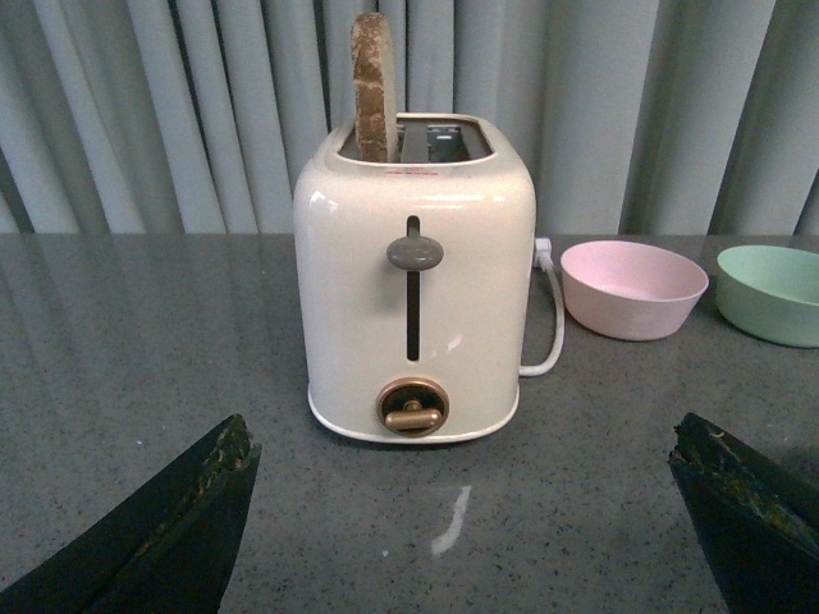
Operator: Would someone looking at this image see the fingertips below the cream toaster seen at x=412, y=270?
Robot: Yes.
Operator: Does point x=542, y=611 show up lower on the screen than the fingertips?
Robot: Yes.
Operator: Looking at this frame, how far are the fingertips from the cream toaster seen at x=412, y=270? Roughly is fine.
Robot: 5 in.
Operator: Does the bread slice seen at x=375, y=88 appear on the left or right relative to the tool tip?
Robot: Left.
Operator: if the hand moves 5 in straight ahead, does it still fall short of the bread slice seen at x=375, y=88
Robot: Yes.
